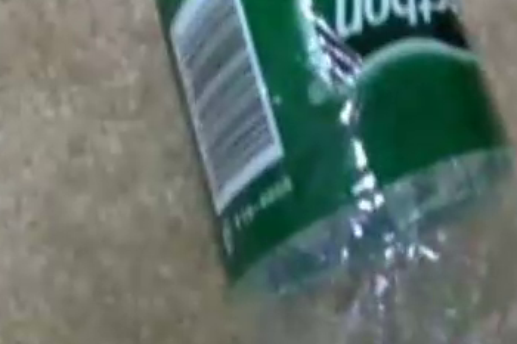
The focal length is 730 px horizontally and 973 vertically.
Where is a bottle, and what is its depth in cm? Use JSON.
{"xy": [384, 254], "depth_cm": 12.2}
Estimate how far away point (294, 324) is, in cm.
13.0
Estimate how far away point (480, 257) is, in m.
0.126
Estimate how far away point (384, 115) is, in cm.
11.9
